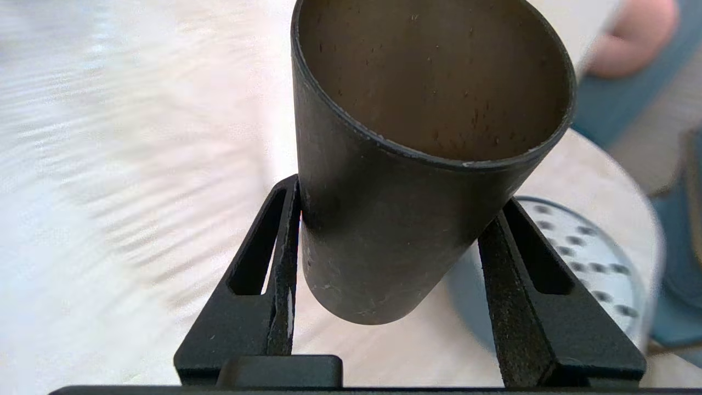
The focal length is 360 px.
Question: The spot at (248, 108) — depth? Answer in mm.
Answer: 425 mm

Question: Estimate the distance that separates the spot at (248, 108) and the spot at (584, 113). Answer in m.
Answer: 1.006 m

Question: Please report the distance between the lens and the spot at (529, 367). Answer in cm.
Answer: 9.5 cm

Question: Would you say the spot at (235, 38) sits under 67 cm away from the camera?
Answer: Yes

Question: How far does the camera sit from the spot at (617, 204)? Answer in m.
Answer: 0.392 m

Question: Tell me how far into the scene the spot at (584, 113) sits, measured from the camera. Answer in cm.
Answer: 102.4 cm

